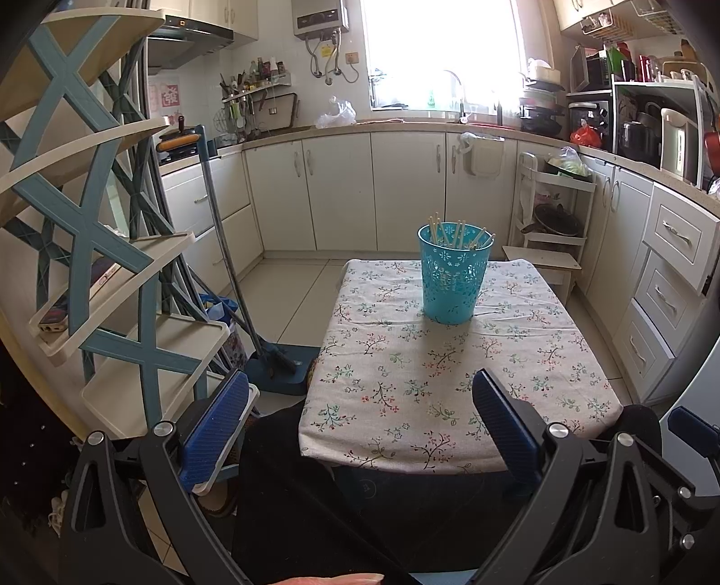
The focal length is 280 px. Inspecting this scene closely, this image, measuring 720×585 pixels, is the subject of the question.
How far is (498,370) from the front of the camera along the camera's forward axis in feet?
1.294

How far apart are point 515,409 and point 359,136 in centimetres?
142.3

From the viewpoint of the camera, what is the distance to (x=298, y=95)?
1.576 metres

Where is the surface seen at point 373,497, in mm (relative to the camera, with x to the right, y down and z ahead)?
(36, 534, 583)

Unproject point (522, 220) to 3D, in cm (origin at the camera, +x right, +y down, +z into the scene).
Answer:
(83.8, -37.2, 123.0)

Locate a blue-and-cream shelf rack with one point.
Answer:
(89, 252)

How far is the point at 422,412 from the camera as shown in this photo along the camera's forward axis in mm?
349

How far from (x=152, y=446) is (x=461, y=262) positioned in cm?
43.9

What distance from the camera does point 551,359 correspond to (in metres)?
0.389

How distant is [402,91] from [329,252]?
3.989 feet

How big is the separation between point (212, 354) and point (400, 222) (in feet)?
4.136

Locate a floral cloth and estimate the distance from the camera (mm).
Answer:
(451,374), 402 mm

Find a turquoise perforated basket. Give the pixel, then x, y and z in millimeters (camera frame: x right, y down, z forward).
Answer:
(454,271), at (153, -34, 434)

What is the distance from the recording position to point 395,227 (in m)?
1.484

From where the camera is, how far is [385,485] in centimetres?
61.0

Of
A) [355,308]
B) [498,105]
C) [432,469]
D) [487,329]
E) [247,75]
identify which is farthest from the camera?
[247,75]

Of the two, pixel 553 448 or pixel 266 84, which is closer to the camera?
pixel 553 448

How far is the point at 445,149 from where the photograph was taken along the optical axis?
3.903 ft

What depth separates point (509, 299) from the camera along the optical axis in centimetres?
54.7

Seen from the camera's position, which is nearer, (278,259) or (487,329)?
(487,329)
